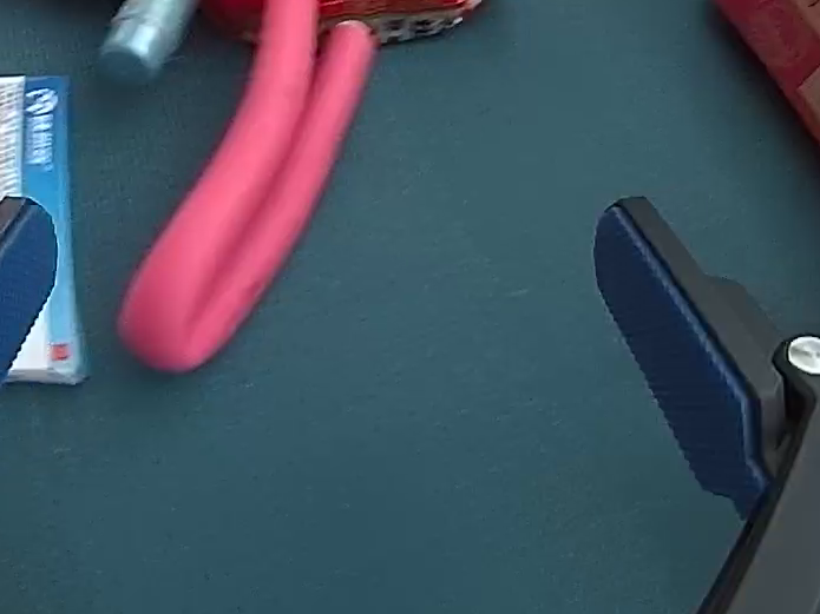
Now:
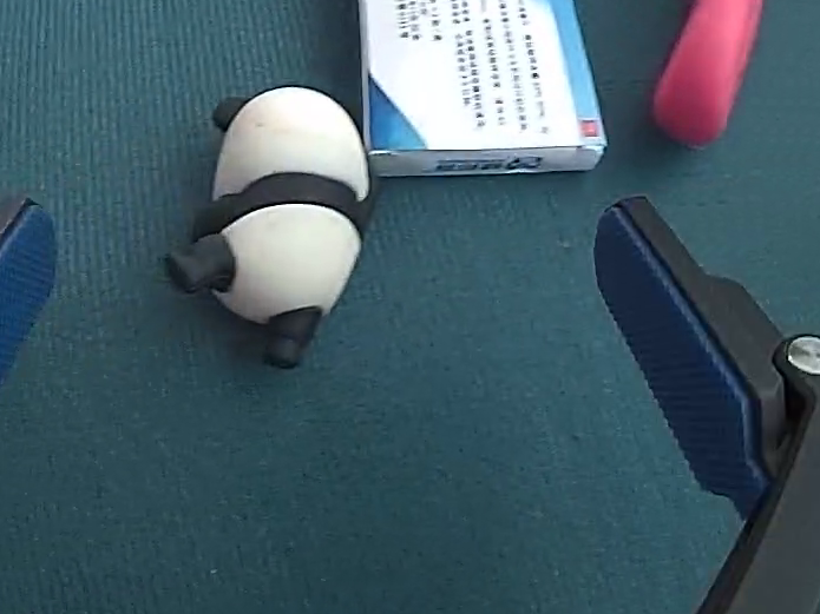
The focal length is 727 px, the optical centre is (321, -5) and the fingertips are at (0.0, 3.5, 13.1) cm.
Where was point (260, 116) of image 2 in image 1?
out of view
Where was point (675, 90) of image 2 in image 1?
[134, 314]
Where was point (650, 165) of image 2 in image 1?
[149, 382]
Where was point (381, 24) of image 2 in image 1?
out of view
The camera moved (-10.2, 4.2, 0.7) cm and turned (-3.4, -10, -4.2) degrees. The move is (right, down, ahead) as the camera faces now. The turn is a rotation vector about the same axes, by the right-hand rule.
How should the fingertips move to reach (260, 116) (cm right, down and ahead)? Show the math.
Match in image 1: out of view, so can't triangulate
Estimated depth ≈ 14.0 cm
Right of the camera = (x − centre x) × depth ÷ focal length = (260 − 321) × 14.0 ÷ 727 = -1.2 cm
Down from the camera = (y − centre y) × depth ÷ focal length = (116 − (-5)) × 14.0 ÷ 727 = 2.3 cm
Offset = (right, down, depth) − fingertips = (-1.2, 2.3, 14.0) − (0.0, 3.5, 13.1) = (-1.2, -1.2, 0.9) cm
Between the fingers? maybe
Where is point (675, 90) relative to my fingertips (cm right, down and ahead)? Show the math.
Match in image 1: (134, 314)
Lens distortion: too large to triangulate
Estimated depth ≈ 15.3 cm
Right of the camera ≈ 8.2 cm
Down from the camera ≈ 2.2 cm
Offset = (right, down, depth) − fingertips = (8.2, 2.2, 15.3) − (0.0, 3.5, 13.1) = (8.2, -1.3, 2.2) cm
Between the fingers? no
